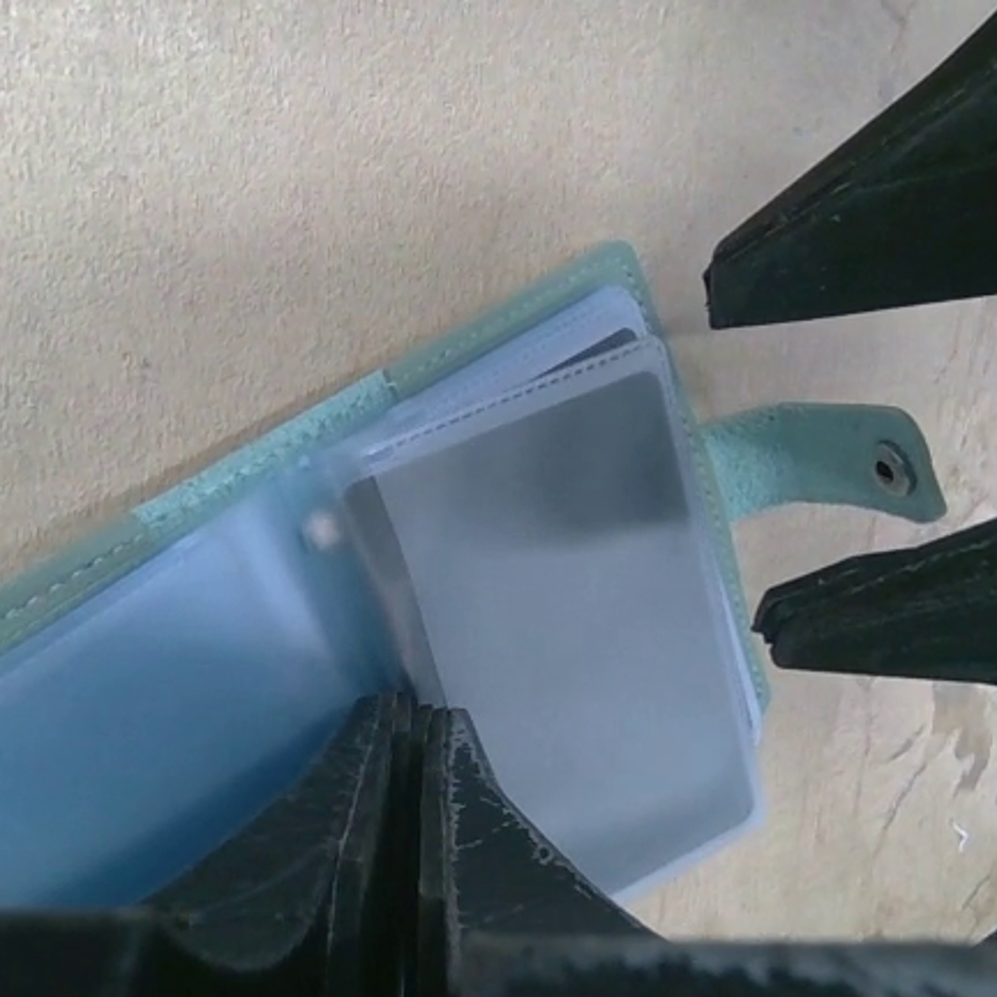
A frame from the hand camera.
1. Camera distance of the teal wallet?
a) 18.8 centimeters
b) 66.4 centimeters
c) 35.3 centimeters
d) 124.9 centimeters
a
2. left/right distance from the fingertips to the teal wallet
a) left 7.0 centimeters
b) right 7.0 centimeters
b
